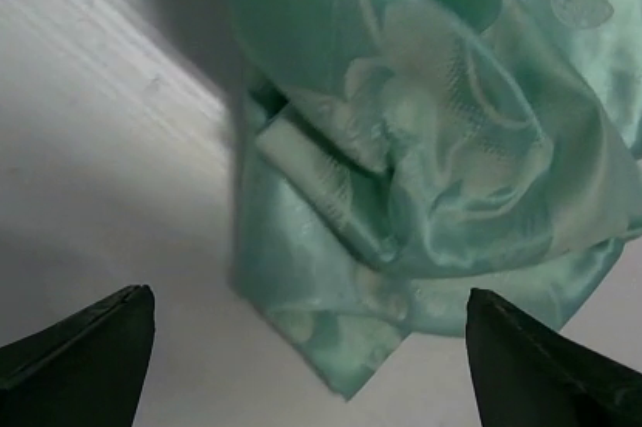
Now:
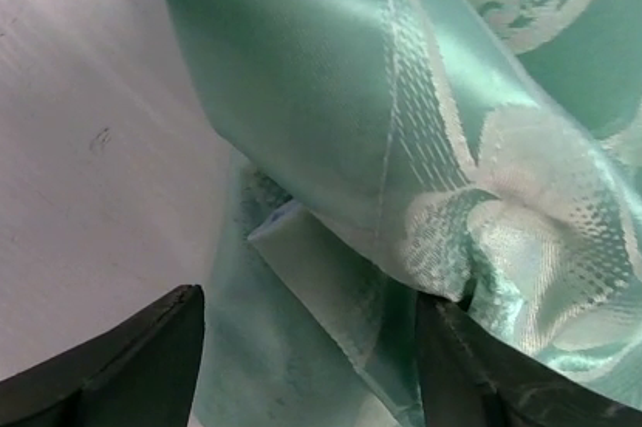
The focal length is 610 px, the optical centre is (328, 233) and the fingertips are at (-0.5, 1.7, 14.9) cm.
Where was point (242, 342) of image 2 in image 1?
[262, 222]
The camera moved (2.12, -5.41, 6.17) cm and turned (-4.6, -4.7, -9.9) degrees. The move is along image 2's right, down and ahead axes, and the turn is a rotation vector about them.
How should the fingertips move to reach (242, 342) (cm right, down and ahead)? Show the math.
Same point in image 1: (262, 222)
Lens distortion: small
Without the rotation = (262, 222) rotated by (4.6, 4.7, 9.9) degrees = (319, 166)
Disparity in y = 166 - 342 = -176 px
Pixels from centre = 166 - 233 = -67 px
Depth = (focal length * move down - pixels from centre * move ahead) / disparity = (610 * (-5.41) - (-67) * 6.17) / (-176) = (-3300.1 - (-413.39)) / (-176) = -2886.71 / (-176) = 16.4 cm
Right of the camera = (x - centre x) * depth / focal length = (242 - 328) * 16.4 / 610 = -2.3 cm
Down from the camera = (y - centre y) * depth / focal length = (342 - 233) * 16.4 / 610 = 2.9 cm
From the fingertips = (right, down, depth) - fingertips = (-2.3, 2.9, 16.4) - (-0.5, 1.7, 14.9) = (-1.8, 1.2, 1.5) cm
Is that point where the fingertips would close? no
